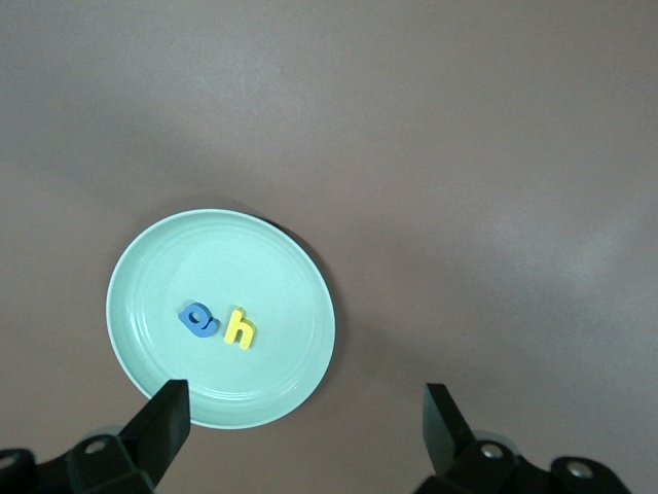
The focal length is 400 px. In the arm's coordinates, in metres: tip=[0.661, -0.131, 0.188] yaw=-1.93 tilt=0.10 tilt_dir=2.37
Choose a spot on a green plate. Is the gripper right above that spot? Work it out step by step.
Green plate: pixel (299, 279)
Spot straight below the gripper: (328, 290)
Gap right in the picture: about -0.026 m
Gap up in the picture: about 0.005 m
Picture right, in the arm's axes = (cos(yaw), sin(yaw)) = (cos(-1.93), sin(-1.93)) = (-0.352, -0.936)
Picture up, in the arm's axes = (-sin(yaw), cos(yaw)) = (0.936, -0.352)
Move = gap right * picture right + gap up * picture up = -0.026 * (-0.352, -0.936) + 0.005 * (0.936, -0.352) = (0.014, 0.023) m
Goal = tip + move = (0.661, -0.131) + (0.014, 0.023) = (0.675, -0.108) m
Length of the move = sqrt(0.014^2 + 0.023^2) = 0.027 m
Lined up (within 0.02 m)? 0.027 >= 0.02, so no
